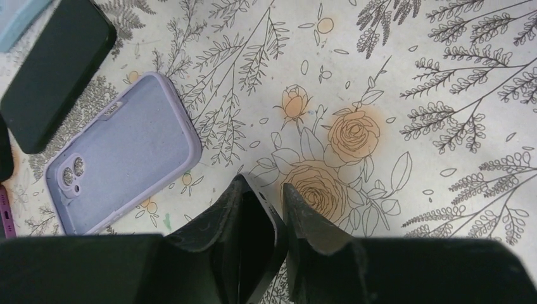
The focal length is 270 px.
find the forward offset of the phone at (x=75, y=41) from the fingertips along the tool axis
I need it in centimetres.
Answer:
Looks like 13.7 centimetres.
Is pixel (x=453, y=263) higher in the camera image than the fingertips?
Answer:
No.
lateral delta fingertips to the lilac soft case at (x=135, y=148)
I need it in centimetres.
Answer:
About 10.0 centimetres left.
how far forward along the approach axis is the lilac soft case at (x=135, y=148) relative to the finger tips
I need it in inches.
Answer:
About 2.1 inches along the axis.
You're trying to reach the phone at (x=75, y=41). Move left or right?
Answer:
Left, no doubt.
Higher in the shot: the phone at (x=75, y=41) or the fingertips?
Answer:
In the shot, the phone at (x=75, y=41) appears higher than the fingertips.
